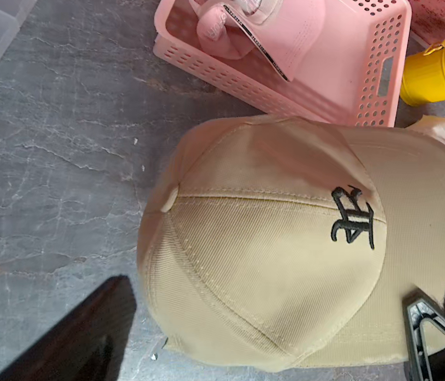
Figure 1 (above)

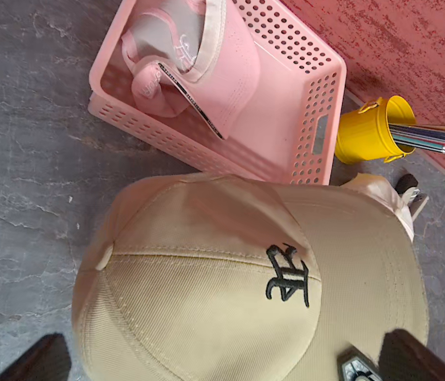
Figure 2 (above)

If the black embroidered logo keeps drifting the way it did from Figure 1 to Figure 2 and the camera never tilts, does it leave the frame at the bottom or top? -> Bottom.
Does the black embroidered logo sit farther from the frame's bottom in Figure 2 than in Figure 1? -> No.
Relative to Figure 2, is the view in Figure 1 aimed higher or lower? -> Lower.
